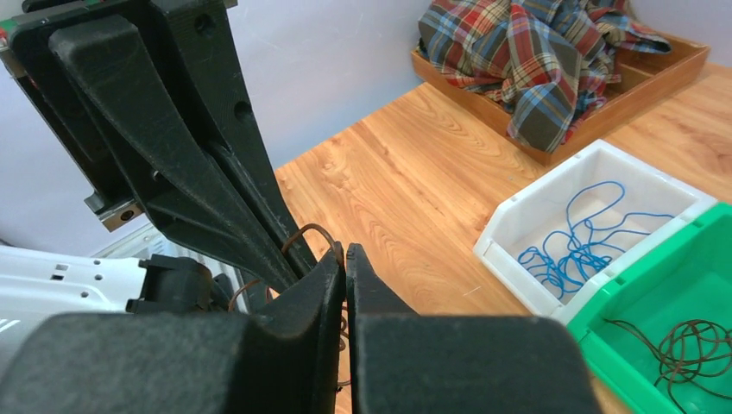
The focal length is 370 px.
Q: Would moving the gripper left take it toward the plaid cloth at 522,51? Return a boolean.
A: false
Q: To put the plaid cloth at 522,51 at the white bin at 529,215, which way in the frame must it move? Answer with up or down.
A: down
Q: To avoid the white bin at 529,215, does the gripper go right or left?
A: left
